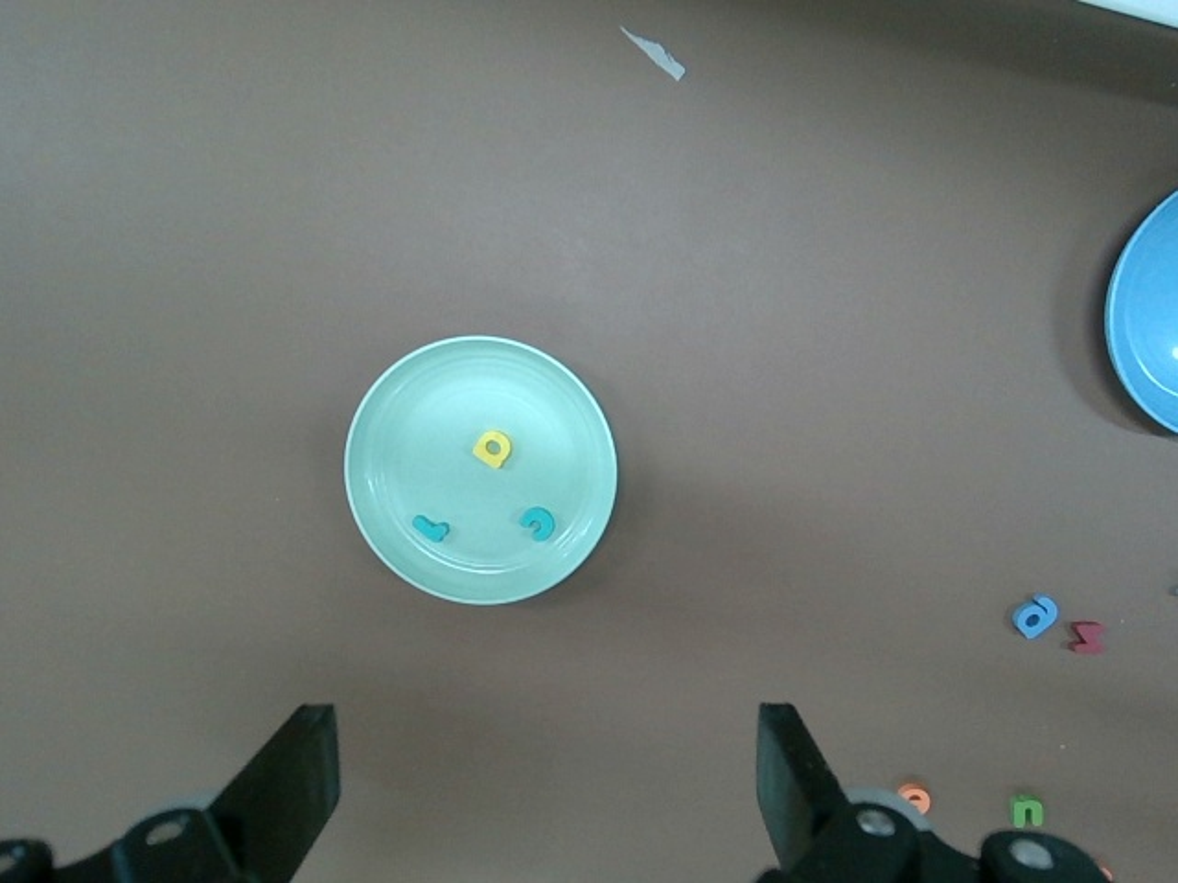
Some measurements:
Question: Would the green plate near <481, 458> make it through a 9 centimeters-wide passage? Write 1 for yes and 0 for no.
Answer: 0

